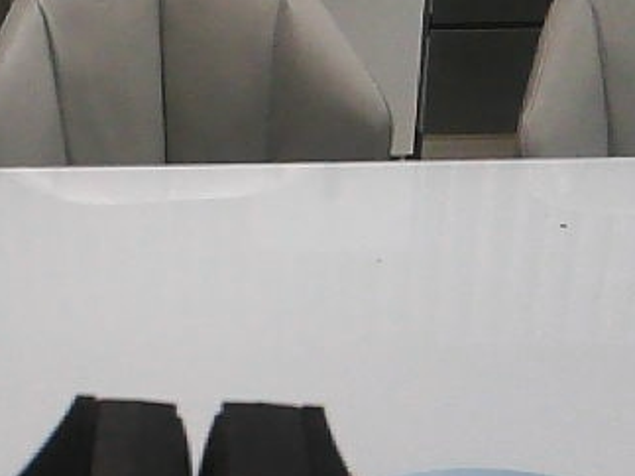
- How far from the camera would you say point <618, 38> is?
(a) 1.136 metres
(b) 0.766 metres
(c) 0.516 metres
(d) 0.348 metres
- (a) 1.136 metres
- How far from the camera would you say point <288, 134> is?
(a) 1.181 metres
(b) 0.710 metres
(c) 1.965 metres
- (a) 1.181 metres
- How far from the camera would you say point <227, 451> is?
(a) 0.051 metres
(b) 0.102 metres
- (b) 0.102 metres
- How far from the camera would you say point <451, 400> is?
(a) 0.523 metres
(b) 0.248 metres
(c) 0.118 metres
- (a) 0.523 metres
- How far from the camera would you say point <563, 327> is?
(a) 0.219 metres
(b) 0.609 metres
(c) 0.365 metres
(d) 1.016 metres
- (b) 0.609 metres
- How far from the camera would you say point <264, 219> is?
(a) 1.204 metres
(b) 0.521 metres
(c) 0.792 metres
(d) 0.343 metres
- (c) 0.792 metres
